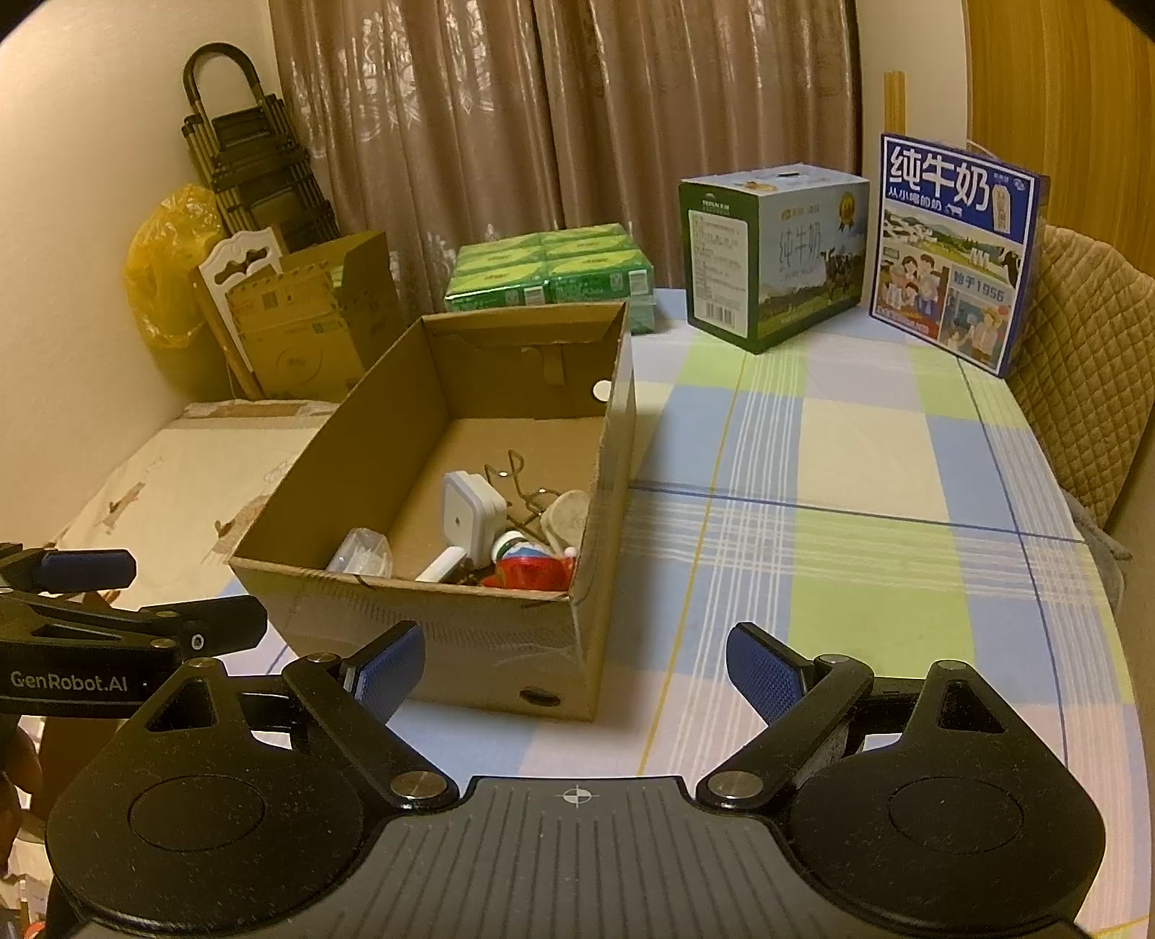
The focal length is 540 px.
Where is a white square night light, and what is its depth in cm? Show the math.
Position in the image: (470, 515)
Endpoints: (474, 474), (474, 566)
Size in pixels = 566 − 474 = 92 px
Physical size ≈ 7.0 cm
Depth = focal length × physical size ÷ size in pixels = 540 × 7.0 ÷ 92 = 41.1 cm
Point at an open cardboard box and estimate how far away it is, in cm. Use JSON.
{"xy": [463, 636], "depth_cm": 26.5}
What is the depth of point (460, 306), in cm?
63.6
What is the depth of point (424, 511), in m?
0.484
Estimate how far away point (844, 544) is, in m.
0.397
